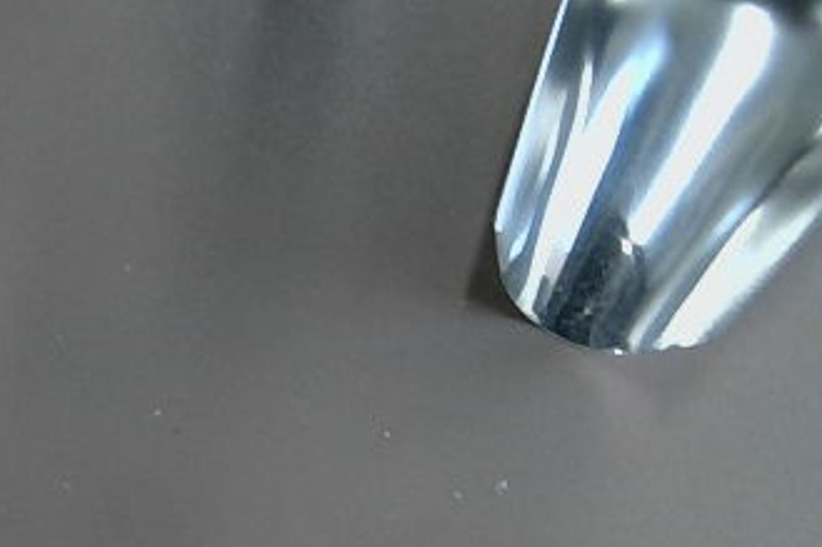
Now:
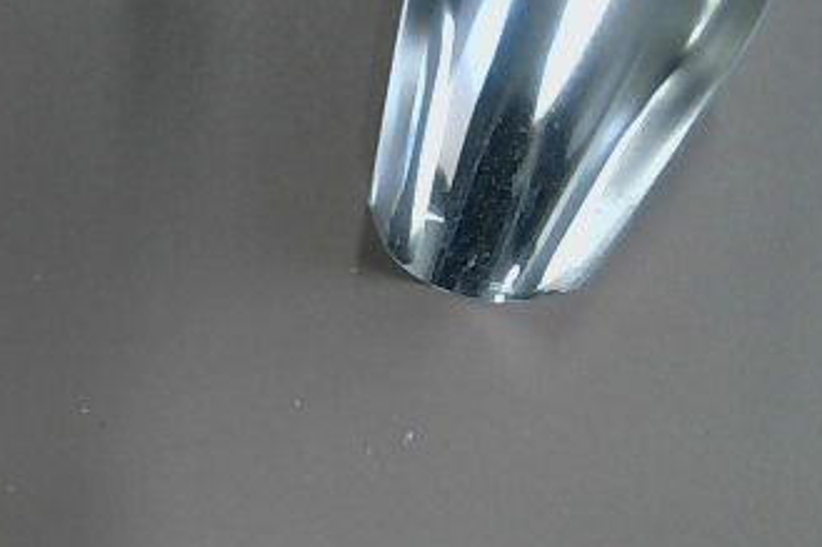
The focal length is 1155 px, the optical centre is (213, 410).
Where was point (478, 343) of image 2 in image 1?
[583, 395]
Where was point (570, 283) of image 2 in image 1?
[693, 341]
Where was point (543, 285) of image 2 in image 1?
[664, 339]
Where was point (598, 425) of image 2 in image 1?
[704, 499]
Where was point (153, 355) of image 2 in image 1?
[240, 364]
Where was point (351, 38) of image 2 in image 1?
[484, 68]
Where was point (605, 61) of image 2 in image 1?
[748, 121]
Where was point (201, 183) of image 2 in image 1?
[313, 193]
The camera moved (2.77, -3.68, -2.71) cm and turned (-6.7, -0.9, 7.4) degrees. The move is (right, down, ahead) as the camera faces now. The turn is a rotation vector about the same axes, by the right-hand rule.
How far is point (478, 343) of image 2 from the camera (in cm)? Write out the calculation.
Same point in image 1: (583, 395)
Lens distortion: small
Corrected for the turn = (583, 395) rotated by (6.7, 0.9, -7.4) degrees = (593, 209)
Parallax in y = 209 - 343 = -134 px
Pixels from centre = 209 - 410 = -201 px
Depth = (focal length * move down - pixels from centre * move ahead) / parallax = (1155 * (-3.68) - (-201) * (-2.71)) / (-134) = (-4250.4 - 544.71) / (-134) = -4795.11 / (-134) = 35.8 cm
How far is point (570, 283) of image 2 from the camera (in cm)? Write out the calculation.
Same point in image 1: (693, 341)
Lens distortion: small
Corrected for the turn = (693, 341) rotated by (6.7, 0.9, -7.4) degrees = (701, 139)
Parallax in y = 139 - 283 = -144 px
Pixels from centre = 139 - 410 = -271 px
Depth = (focal length * move down - pixels from centre * move ahead) / parallax = (1155 * (-3.68) - (-271) * (-2.71)) / (-144) = (-4250.4 - 734.41) / (-144) = -4984.81 / (-144) = 34.6 cm
